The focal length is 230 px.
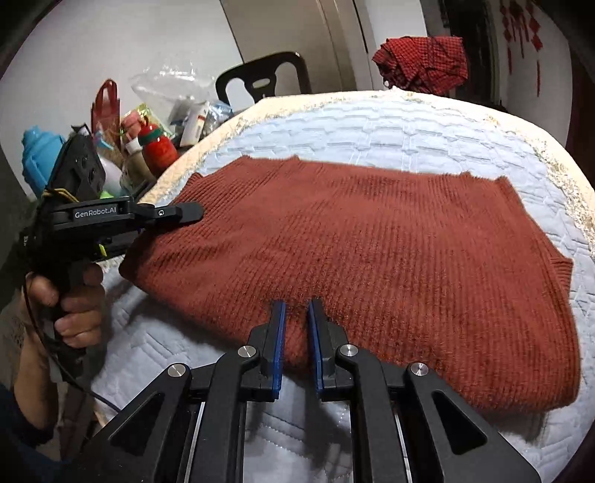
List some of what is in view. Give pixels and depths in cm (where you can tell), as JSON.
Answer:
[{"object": "red checked shirt", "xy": [424, 63]}, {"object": "blue jug", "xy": [37, 156]}, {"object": "quilted table cover", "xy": [409, 130], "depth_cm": 24.9}, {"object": "rust-red ribbed knit garment", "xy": [372, 253], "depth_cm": 12.3}]

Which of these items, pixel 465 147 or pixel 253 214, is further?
pixel 465 147

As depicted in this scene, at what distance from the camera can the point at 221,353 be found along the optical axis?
12.2 cm

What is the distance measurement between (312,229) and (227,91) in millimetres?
949

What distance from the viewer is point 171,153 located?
41.2cm

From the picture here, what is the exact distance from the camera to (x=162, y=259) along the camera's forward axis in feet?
0.477

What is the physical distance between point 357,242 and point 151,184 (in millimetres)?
423

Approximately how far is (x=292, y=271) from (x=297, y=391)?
6.6cm

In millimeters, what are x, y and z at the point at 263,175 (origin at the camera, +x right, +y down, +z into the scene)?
(-33, -74, 214)

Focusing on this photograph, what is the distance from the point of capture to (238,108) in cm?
82.4

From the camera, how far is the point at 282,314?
0.101m

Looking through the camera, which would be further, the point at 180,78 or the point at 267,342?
the point at 180,78

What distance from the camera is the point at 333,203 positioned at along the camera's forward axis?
0.163 metres

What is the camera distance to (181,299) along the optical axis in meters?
0.130

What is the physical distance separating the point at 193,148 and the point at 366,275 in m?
0.473

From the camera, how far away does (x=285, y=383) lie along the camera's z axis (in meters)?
0.102

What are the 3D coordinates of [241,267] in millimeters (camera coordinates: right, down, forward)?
(-34, 12, 134)

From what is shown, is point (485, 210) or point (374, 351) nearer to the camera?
point (374, 351)
